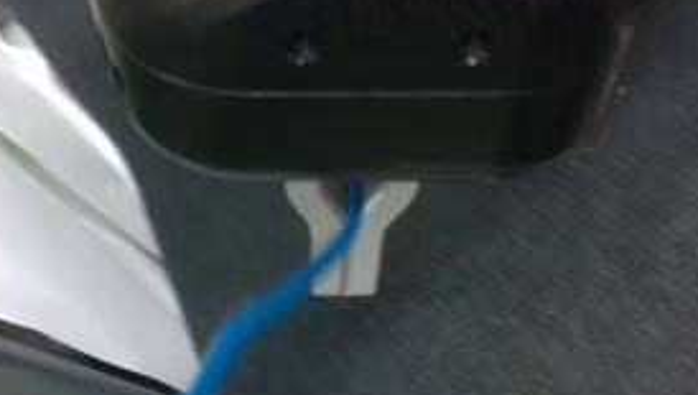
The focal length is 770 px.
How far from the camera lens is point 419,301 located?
0.546 m

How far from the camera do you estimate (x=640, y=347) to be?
19.42 inches

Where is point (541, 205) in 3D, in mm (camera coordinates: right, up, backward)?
(132, -6, -547)

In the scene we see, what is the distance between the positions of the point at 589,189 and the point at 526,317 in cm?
9.8

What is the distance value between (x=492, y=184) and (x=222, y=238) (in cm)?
24.1

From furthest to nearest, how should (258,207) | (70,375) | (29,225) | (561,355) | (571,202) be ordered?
1. (258,207)
2. (571,202)
3. (561,355)
4. (29,225)
5. (70,375)

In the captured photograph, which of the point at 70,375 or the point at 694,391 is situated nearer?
the point at 70,375

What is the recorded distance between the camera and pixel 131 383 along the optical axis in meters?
0.452

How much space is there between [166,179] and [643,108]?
0.429 m

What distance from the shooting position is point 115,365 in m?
0.436

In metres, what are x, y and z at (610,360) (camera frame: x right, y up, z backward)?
(0.162, -0.102, -0.495)

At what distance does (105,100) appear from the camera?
80.9cm

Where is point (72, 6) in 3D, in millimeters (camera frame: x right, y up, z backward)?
(-292, 202, -811)

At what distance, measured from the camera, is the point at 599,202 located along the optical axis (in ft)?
1.753

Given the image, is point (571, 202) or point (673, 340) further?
point (571, 202)

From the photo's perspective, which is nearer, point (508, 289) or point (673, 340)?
point (673, 340)

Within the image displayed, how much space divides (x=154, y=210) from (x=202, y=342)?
17.7 centimetres

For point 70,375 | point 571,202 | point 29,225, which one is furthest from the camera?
point 571,202

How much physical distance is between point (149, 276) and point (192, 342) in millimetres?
72

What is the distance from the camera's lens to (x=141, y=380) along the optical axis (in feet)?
1.515

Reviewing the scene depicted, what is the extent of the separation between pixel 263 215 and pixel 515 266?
23.2 cm

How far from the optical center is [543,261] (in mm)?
530

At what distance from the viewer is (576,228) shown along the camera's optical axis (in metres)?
0.532
